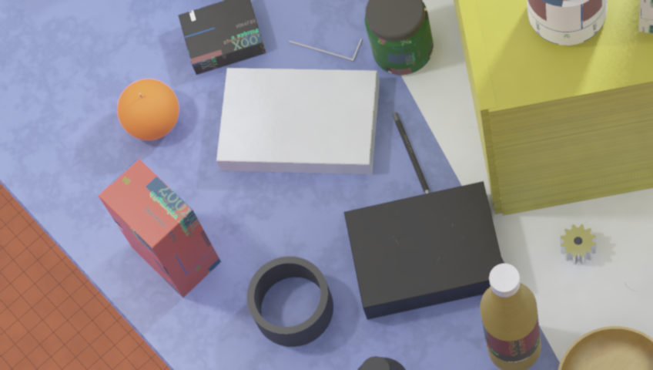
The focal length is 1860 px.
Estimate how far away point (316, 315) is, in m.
2.074
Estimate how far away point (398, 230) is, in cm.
210.6
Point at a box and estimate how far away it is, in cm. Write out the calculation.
Position in the image: (221, 35)
Edges: (186, 45), (257, 23)
Span in the image = √((257 - 186)² + (45 - 23)²) = 74 px
True span ≈ 9.0 cm
Depth = focal length × true span / span in the image = 1860 × 9.0 / 74 = 226.2 cm
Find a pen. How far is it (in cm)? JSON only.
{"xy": [410, 153], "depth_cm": 217.8}
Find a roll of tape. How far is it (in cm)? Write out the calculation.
Position in the image: (277, 274)
Edges: (270, 261), (310, 341)
Span in the image = √((310 - 270)² + (341 - 261)²) = 89 px
True span ≈ 10.2 cm
Depth = focal length × true span / span in the image = 1860 × 10.2 / 89 = 213.2 cm
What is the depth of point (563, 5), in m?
1.812
